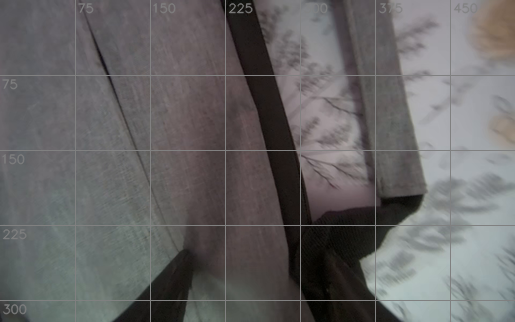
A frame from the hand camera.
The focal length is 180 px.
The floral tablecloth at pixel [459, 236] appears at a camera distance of 8.4 cm.
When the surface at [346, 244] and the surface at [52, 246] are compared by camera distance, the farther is the surface at [52, 246].
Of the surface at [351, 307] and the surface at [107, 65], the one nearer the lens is the surface at [351, 307].
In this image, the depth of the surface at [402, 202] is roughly 8.9 cm.
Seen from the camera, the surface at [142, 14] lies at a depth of 8.3 cm.
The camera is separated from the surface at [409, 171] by 8.6 cm.
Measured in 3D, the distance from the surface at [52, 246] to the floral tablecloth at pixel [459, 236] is 22.5 cm.
